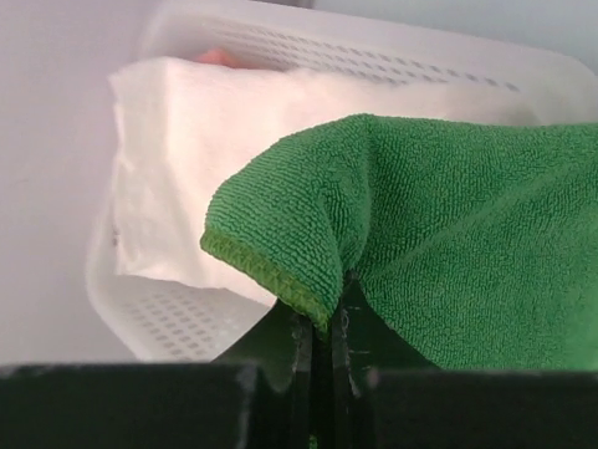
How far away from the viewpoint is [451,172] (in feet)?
0.509

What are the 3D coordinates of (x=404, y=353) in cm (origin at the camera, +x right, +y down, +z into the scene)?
(1.8, 2.2, 8.0)

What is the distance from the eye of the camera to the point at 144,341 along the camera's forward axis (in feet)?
1.262

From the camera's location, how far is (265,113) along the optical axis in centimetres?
35.1

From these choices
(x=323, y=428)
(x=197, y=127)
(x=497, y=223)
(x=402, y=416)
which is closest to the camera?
(x=402, y=416)

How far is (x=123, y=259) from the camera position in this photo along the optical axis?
1.389ft

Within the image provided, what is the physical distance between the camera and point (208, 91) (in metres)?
0.366

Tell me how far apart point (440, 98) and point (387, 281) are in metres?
0.151

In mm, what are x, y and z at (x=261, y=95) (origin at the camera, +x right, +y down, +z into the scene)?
(-27, -94, 355)

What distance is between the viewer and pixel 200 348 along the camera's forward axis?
1.235ft

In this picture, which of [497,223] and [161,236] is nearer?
[497,223]

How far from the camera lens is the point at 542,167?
0.540 ft

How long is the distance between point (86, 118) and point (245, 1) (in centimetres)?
15.2

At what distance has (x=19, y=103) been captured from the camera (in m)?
0.348

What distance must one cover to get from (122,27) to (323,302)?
0.343 meters

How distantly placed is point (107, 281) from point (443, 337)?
1.117 feet

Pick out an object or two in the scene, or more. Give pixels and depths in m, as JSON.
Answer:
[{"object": "green towel", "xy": [514, 240], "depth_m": 0.166}, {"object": "basket", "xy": [427, 41], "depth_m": 0.255}]

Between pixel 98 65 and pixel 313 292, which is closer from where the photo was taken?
pixel 313 292
